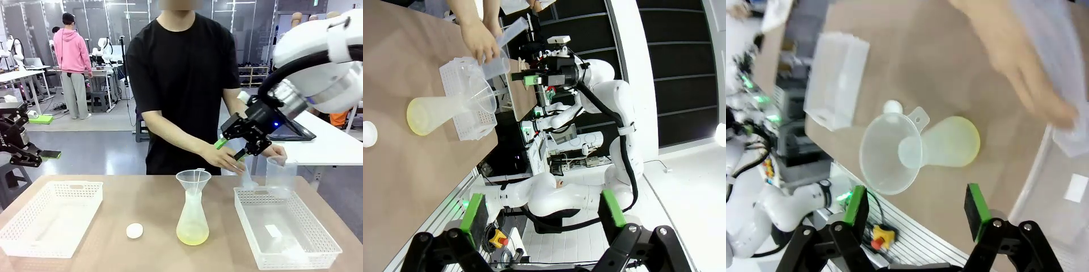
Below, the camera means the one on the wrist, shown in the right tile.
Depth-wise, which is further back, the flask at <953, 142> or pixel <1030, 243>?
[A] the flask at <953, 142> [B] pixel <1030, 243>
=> [A]
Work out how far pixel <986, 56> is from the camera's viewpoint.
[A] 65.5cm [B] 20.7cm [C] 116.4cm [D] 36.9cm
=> [D]
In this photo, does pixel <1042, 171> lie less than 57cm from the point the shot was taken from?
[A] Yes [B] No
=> [A]
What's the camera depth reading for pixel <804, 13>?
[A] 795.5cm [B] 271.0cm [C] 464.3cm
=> [B]
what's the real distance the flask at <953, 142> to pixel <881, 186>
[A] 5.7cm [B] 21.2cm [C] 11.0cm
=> [B]
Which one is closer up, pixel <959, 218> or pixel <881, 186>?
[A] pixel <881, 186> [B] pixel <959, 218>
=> [A]
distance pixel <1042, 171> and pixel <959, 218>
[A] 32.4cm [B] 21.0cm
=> [B]
